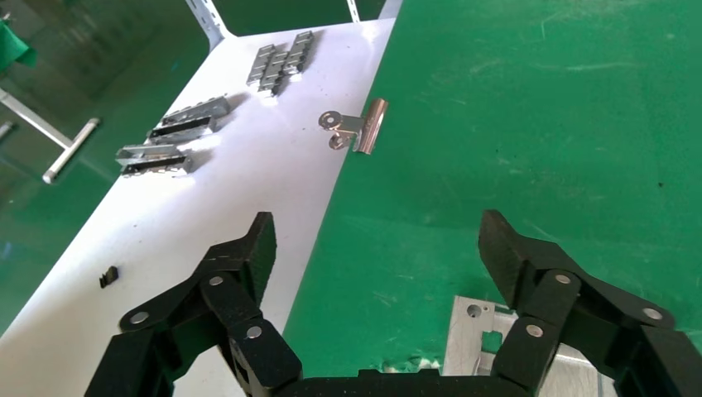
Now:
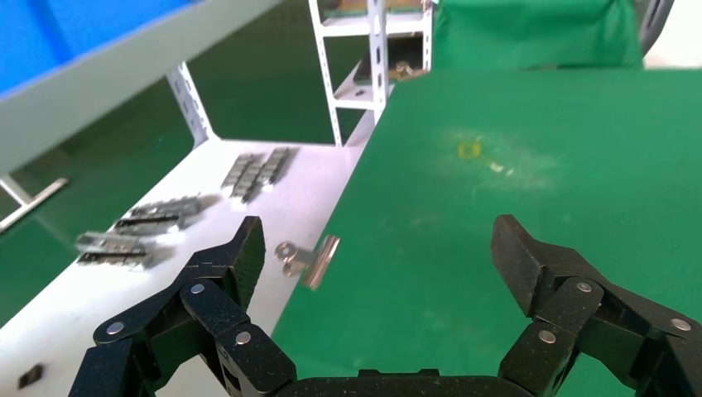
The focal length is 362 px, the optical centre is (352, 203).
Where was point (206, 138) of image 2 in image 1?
[221, 37]
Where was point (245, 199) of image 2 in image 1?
[274, 92]
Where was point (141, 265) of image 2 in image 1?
[182, 170]
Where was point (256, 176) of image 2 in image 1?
[281, 66]
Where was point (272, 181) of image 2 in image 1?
[300, 69]
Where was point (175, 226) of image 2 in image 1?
[208, 129]
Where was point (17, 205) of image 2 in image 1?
[61, 149]
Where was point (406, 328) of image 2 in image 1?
[479, 178]
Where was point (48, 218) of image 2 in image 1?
[91, 158]
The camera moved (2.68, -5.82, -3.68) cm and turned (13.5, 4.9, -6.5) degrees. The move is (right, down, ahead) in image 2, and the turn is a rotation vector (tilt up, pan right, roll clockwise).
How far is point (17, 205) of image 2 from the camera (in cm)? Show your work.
Same point in image 1: (61, 149)
Lens distortion: small
Without the rotation = (61, 149) rotated by (-13.5, -4.9, 6.5) degrees = (16, 198)
Parallax in y = 198 - 205 = -7 px, too small to triangulate
Depth ≈ 231.1 cm
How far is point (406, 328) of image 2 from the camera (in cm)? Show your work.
Same point in image 1: (479, 178)
Lens distortion: small
Without the rotation = (479, 178) rotated by (-13.5, -4.9, 6.5) degrees = (444, 276)
Parallax in y = 276 - 328 = -52 px
Pixels from centre = 276 - 203 = 73 px
Depth = (focal length * move down - pixels from centre * move ahead) / parallax = (362 * (-5.82) - 73 * (-3.68)) / (-52) = (-2106.84 - (-268.64)) / (-52) = -1838.2 / (-52) = 35.4 cm
